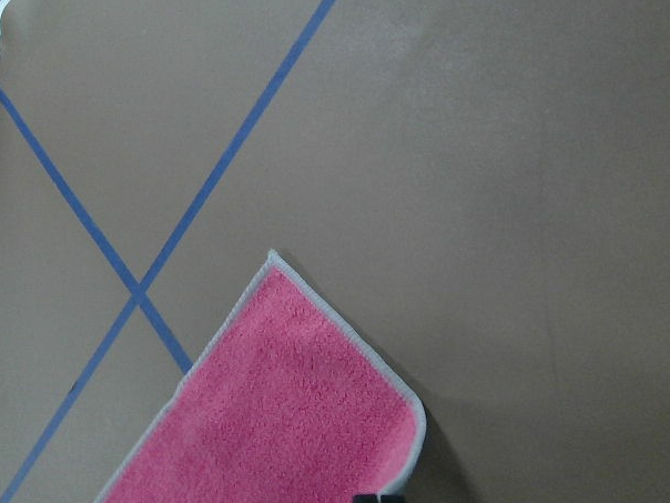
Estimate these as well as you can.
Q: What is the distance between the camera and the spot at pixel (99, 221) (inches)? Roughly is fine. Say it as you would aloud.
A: sixteen inches
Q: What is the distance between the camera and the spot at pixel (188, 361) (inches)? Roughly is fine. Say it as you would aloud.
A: thirteen inches
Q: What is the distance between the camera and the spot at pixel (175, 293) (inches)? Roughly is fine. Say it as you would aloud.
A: fourteen inches
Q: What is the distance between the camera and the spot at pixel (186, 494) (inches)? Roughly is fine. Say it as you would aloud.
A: twelve inches
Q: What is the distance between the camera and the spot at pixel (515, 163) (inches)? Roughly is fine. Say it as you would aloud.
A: ten inches
